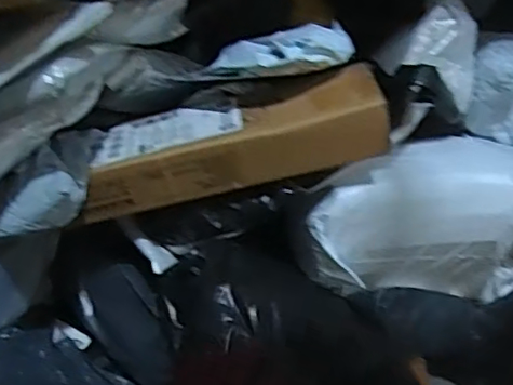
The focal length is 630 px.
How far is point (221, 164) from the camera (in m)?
0.512
